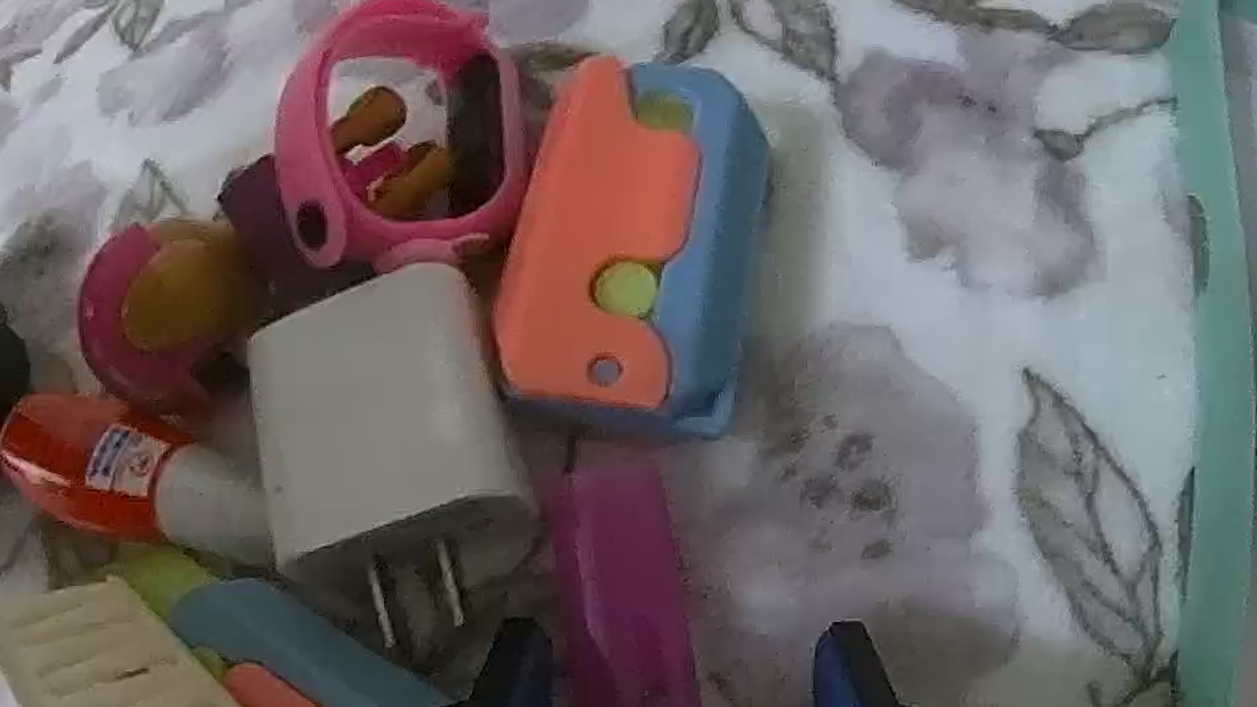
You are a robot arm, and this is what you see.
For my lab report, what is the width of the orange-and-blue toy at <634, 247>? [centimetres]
4.0 cm
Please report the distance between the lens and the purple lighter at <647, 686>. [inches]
4.6 in
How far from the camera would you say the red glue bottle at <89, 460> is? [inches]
5.1 in
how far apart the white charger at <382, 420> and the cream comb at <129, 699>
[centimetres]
5.9 cm
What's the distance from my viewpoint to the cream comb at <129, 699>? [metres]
0.095 m
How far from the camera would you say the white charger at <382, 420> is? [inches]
4.7 in
